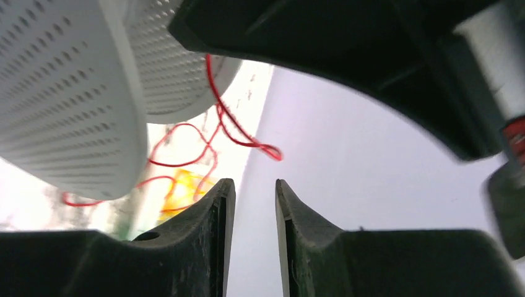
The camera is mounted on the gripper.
what's the forward distance to the perforated flange located at 179,98 from the fingertips along the gripper's axis
Tell me briefly.
=> About 11.7 cm along the axis.
Does the hand's line of travel pass the perforated flange located at 179,98 at a distance of 5 cm or less?
=> Nope
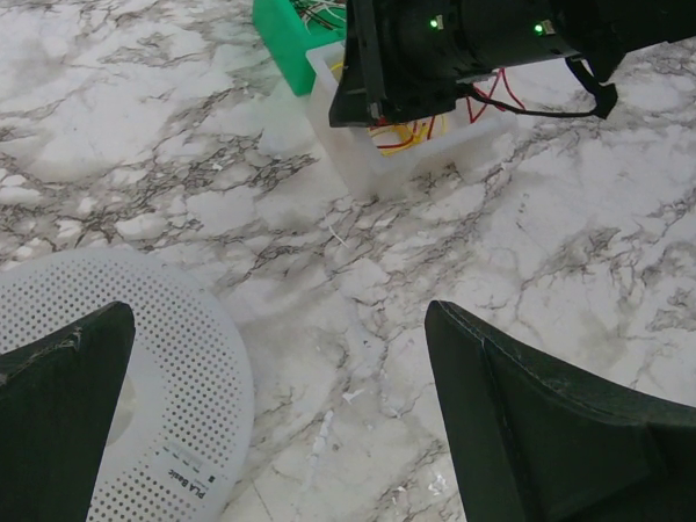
what's the forward distance to the white bin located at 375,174 from the fingertips along the gripper's axis
Tell me briefly.
=> About 23.3 cm along the axis.
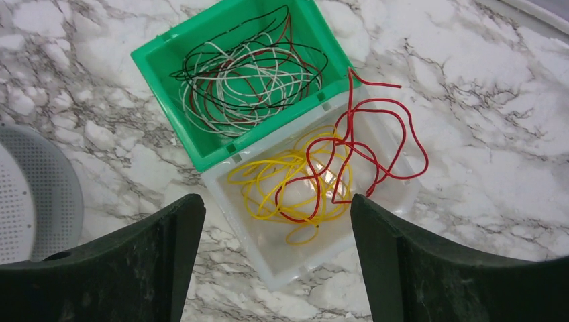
what's the forward distance to the white perforated disc located at 17,204 from the fingertips along the gripper's axis
Tell me briefly.
=> About 5.6 cm along the axis.
